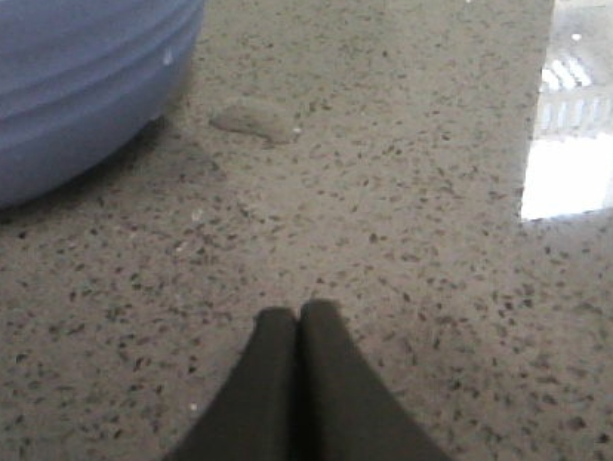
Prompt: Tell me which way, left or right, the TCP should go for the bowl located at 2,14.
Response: Left.

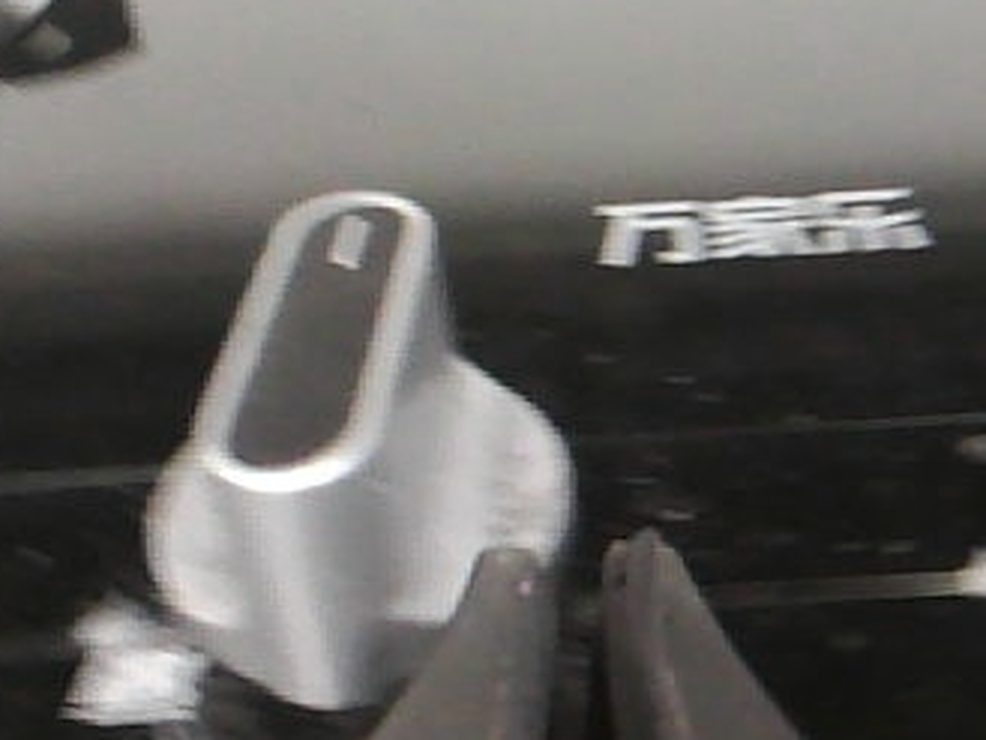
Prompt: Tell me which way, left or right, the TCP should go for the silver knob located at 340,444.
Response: Left.

